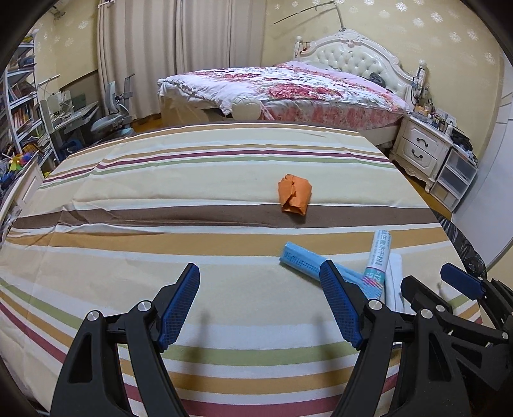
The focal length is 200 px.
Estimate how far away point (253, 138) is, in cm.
31.4
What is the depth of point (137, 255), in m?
0.151
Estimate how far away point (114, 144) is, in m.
0.327
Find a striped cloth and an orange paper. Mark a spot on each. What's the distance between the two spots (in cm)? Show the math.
Striped cloth: at (111, 229), depth ~ 16.7 cm
Orange paper: at (294, 190), depth ~ 19.5 cm
Difference in the image plane ~ 19.8 cm
Depth difference = 19.5 - 16.7 = 2.8 cm
Distance = sqrt(difference in the image plane**2 + depth difference**2) = sqrt(19.8**2 + 2.8**2) = 20.0 cm
